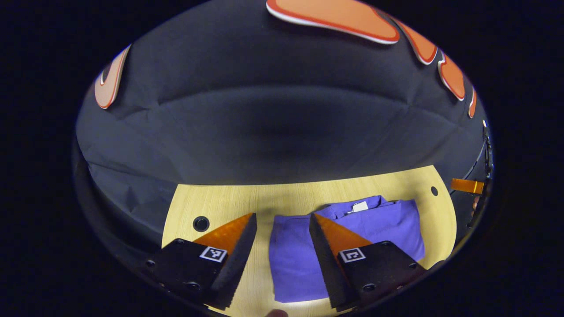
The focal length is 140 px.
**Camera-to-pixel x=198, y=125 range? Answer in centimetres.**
16.2

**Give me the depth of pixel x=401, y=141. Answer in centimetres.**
21.8

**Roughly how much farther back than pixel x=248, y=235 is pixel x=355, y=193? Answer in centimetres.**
24.8

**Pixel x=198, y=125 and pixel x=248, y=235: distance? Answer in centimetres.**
16.3

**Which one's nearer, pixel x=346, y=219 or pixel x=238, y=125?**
pixel x=238, y=125

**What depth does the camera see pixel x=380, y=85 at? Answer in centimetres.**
11.3

